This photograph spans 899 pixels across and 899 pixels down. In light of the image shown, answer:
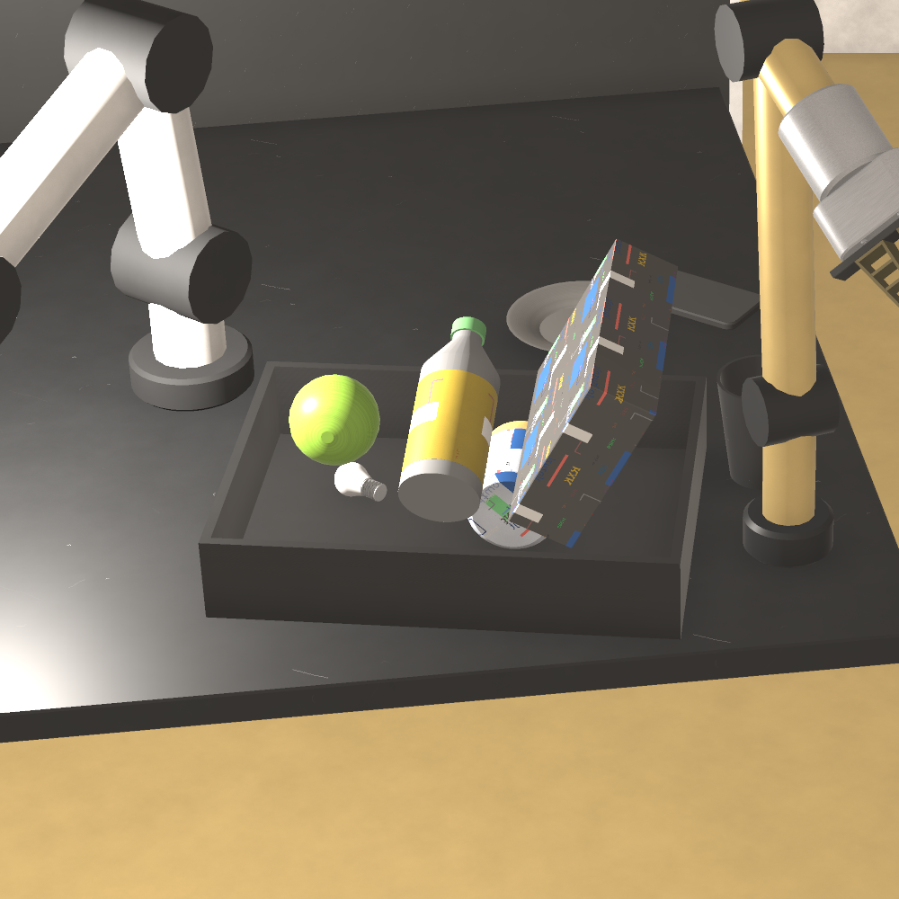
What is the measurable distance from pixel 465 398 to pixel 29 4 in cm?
94.2

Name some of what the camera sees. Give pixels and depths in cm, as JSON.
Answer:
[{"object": "bulb", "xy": [358, 482], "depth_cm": 273.2}, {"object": "bottle", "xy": [451, 428], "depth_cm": 260.5}]

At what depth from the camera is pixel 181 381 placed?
2.878 m

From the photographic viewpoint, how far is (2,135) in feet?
11.148

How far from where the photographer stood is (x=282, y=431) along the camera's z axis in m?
2.848

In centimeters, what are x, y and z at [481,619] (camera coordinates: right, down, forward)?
(2.6, 14.1, 257.0)

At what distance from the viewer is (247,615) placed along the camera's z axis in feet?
8.535

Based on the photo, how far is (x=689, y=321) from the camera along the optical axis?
9.845 ft

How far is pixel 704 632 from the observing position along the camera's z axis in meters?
2.559

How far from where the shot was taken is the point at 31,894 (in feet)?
11.282

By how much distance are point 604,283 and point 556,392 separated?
0.328 feet

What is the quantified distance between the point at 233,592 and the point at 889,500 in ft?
5.376

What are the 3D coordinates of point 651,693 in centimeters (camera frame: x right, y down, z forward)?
(24.2, 29.2, 370.7)

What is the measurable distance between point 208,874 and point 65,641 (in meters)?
0.925

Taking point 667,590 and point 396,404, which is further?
point 396,404

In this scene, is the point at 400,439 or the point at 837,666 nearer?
the point at 837,666

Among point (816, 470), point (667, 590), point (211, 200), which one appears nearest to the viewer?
point (667, 590)

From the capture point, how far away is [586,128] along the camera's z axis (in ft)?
11.061
